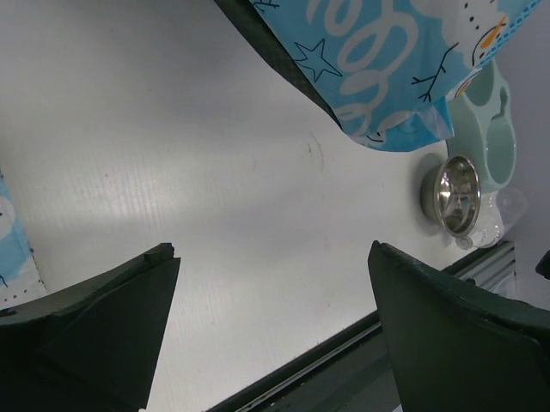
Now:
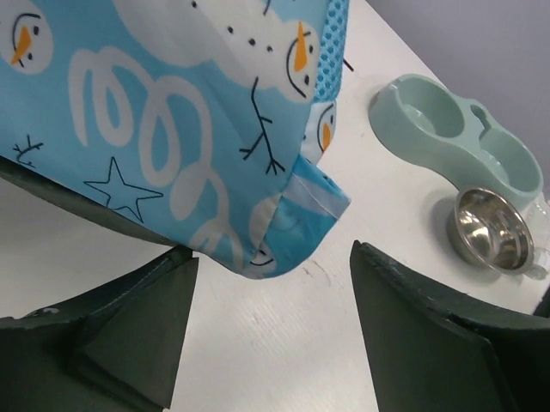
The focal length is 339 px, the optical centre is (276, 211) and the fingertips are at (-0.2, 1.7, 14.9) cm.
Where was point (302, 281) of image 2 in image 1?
[302, 154]
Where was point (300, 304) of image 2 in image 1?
[292, 172]
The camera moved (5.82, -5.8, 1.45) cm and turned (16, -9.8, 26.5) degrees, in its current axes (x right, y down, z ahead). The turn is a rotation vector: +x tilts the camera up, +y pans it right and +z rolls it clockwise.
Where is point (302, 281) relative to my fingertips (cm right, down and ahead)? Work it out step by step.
Match in image 1: (302, 154)
Lens distortion: small
Without the rotation = (302, 154) rotated by (-16, 9.8, -26.5) degrees = (352, 227)
Shift in y = 227 - 281 = -54 px
Pixels from centre = 227 - 211 = 16 px
Depth = (focal length * move down - pixels from centre * move ahead) / shift = (339 * (-5.8) - 16 * 1.45) / (-54) = (-1966.2 - 23.2) / (-54) = -1989.4 / (-54) = 36.8 cm
Right of the camera = (x - centre x) * depth / focal length = (302 - 276) * 36.8 / 339 = 2.8 cm
Down from the camera = (y - centre y) * depth / focal length = (281 - 211) * 36.8 / 339 = 7.6 cm
From the fingertips = (right, down, depth) - fingertips = (2.8, 7.6, 36.8) - (-0.2, 1.7, 14.9) = (3.0, 5.9, 21.9) cm
If I closed now, would that point be between the fingertips? no
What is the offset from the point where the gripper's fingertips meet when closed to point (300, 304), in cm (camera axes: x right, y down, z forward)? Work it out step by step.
Match in image 1: (292, 172)
Lens distortion: small
Without the rotation = (292, 172) rotated by (-16, 9.8, -26.5) degrees = (352, 248)
Shift in y = 248 - 304 = -56 px
Pixels from centre = 248 - 211 = 37 px
Depth = (focal length * move down - pixels from centre * move ahead) / shift = (339 * (-5.8) - 37 * 1.45) / (-56) = (-1966.2 - 53.65) / (-56) = -2019.85 / (-56) = 36.1 cm
Right of the camera = (x - centre x) * depth / focal length = (300 - 276) * 36.1 / 339 = 2.6 cm
Down from the camera = (y - centre y) * depth / focal length = (304 - 211) * 36.1 / 339 = 9.9 cm
From the fingertips = (right, down, depth) - fingertips = (2.6, 9.9, 36.1) - (-0.2, 1.7, 14.9) = (2.8, 8.2, 21.2) cm
If I closed now, would that point be between the fingertips? no
